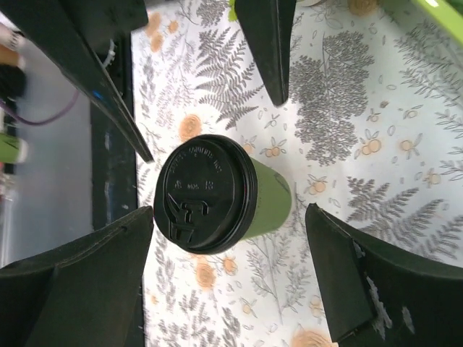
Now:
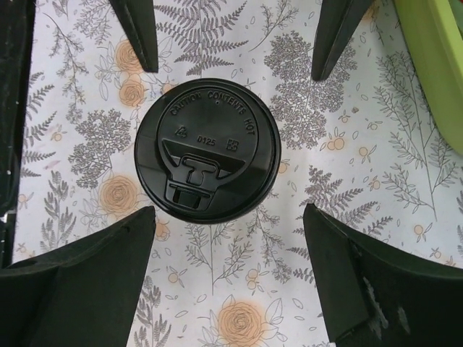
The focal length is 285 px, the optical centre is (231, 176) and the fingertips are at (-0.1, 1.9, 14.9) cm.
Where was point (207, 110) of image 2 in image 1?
[191, 162]
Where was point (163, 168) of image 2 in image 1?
[169, 215]
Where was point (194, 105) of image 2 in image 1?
[182, 162]
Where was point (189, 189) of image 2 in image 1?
[186, 228]
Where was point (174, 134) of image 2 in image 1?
[174, 187]
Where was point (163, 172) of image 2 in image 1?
[168, 218]
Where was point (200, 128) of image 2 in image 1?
[188, 178]
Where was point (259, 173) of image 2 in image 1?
[227, 203]
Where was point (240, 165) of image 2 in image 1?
[217, 200]
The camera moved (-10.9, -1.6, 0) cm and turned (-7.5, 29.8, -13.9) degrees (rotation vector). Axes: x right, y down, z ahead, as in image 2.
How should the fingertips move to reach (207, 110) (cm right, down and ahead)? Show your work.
Match in image 1: (191, 162)
Lens distortion: small
Without the rotation = (191, 162) rotated by (7.5, -29.8, 13.9) degrees = (21, 82)
Shift in x = 21 - 207 = -186 px
Pixels from centre = 21 - 231 = -210 px
Depth = (focal length * move right - pixels from centre * move ahead) / shift = (285 * (-10.9) - (-210) * 0) / (-186) = (-3106.5 - 0) / (-186) = -3106.5 / (-186) = 16.7 cm
Right of the camera = (x - centre x) * depth / focal length = (207 - 231) * 16.7 / 285 = -1.4 cm
Down from the camera = (y - centre y) * depth / focal length = (110 - 176) * 16.7 / 285 = -3.9 cm
Offset = (right, down, depth) - fingertips = (-1.4, -3.9, 16.7) - (-0.1, 1.9, 14.9) = (-1.3, -5.8, 1.8) cm
Would the fingertips close on that exact spot? no
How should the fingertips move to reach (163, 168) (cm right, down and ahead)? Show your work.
Match in image 1: (169, 215)
Lens distortion: small
Without the rotation = (169, 215) rotated by (7.5, -29.8, 13.9) degrees = (-30, 140)
Shift in x = -30 - 163 = -193 px
Pixels from centre = -30 - 231 = -261 px
Depth = (focal length * move right - pixels from centre * move ahead) / shift = (285 * (-10.9) - (-261) * 0) / (-193) = (-3106.5 - 0) / (-193) = -3106.5 / (-193) = 16.1 cm
Right of the camera = (x - centre x) * depth / focal length = (163 - 231) * 16.1 / 285 = -3.8 cm
Down from the camera = (y - centre y) * depth / focal length = (168 - 176) * 16.1 / 285 = -0.5 cm
Offset = (right, down, depth) - fingertips = (-3.8, -0.5, 16.1) - (-0.1, 1.9, 14.9) = (-3.7, -2.4, 1.2) cm
Would the fingertips close on that exact spot? no
